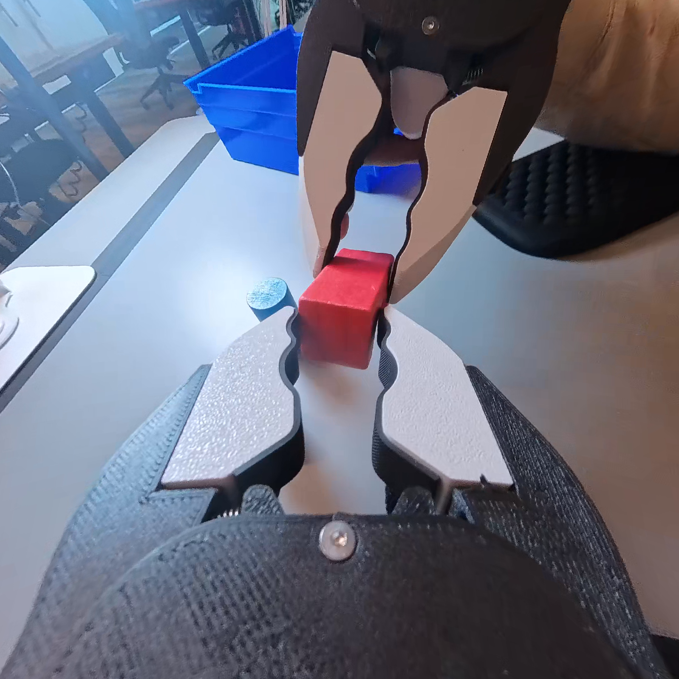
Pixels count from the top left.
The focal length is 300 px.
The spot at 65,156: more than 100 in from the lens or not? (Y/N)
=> N
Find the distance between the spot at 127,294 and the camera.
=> 33.2 cm
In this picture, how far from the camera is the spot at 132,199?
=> 45.8 cm
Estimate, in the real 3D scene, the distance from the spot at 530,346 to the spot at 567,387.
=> 3.4 cm
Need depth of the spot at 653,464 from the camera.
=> 16.6 cm
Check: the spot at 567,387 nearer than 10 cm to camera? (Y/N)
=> N
